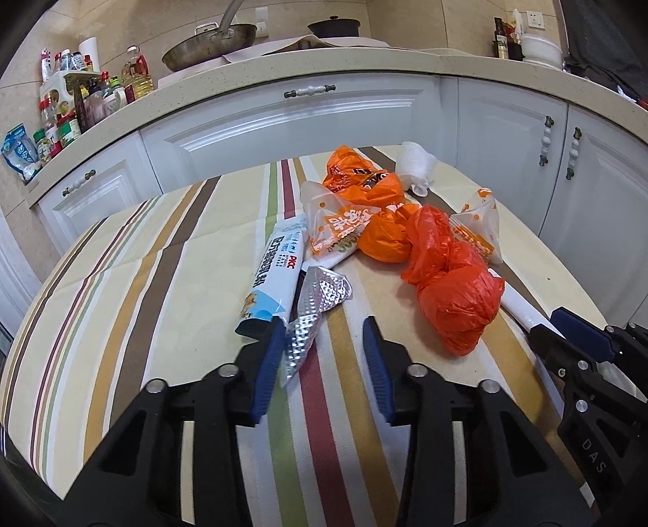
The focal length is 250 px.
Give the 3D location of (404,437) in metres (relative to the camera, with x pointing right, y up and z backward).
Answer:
(0.038, -0.084, -0.093)

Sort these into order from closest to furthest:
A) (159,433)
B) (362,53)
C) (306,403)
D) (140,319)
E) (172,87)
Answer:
1. (159,433)
2. (306,403)
3. (140,319)
4. (172,87)
5. (362,53)

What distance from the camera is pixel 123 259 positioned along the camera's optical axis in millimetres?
254

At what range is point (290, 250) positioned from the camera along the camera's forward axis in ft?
0.59

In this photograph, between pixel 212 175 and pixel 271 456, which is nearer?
pixel 271 456

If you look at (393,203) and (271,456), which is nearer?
(271,456)

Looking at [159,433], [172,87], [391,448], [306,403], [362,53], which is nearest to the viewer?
[159,433]

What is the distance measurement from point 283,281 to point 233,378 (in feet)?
0.29

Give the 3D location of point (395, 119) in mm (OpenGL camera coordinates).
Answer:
(194, 390, -588)

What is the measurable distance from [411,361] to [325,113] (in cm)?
58.7

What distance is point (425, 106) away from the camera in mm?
583

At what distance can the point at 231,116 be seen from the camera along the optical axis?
45.1cm

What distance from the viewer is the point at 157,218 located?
330mm

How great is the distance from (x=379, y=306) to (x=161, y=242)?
0.27 m

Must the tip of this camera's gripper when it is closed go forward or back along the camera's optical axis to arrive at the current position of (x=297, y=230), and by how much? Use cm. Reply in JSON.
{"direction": "forward", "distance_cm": 7.5}

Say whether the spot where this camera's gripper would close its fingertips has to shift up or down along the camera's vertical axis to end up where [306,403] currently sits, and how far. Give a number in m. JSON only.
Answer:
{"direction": "down", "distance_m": 0.039}

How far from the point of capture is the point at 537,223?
1.476 ft

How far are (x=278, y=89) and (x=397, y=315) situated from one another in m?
0.53

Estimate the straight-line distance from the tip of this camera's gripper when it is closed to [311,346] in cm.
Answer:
2.0

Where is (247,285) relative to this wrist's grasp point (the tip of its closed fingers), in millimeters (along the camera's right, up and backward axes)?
(-60, 16, -58)

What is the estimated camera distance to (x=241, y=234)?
24.6cm

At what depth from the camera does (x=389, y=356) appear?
3.40 inches

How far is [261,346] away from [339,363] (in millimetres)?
55

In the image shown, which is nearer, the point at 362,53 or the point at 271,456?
the point at 271,456

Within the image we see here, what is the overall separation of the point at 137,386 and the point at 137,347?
1.47 inches

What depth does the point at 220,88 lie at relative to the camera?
1.279 feet

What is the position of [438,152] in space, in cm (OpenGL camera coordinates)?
(37.0, 35.8, -70.0)
